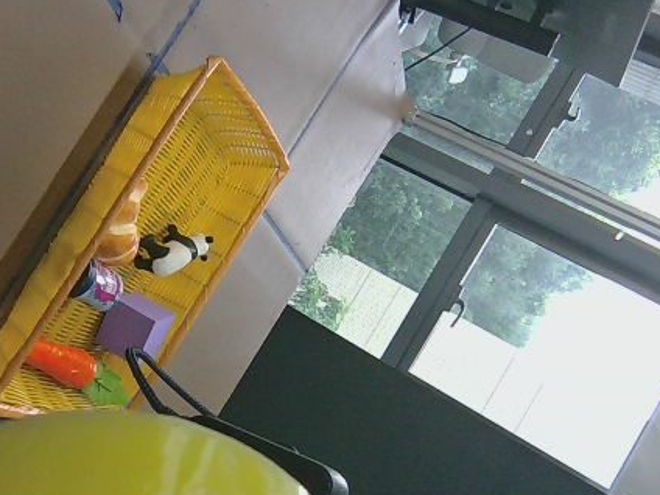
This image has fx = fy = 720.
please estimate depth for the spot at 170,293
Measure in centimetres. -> The spot at 170,293 sits about 91.6 cm away.
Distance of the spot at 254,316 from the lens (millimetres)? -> 1360 mm.
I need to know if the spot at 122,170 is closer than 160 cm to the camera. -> Yes.
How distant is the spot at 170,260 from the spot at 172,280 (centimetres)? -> About 8.6 cm.
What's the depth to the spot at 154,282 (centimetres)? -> Around 90.8 cm.
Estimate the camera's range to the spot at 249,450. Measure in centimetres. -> I'd estimate 13.1 cm.
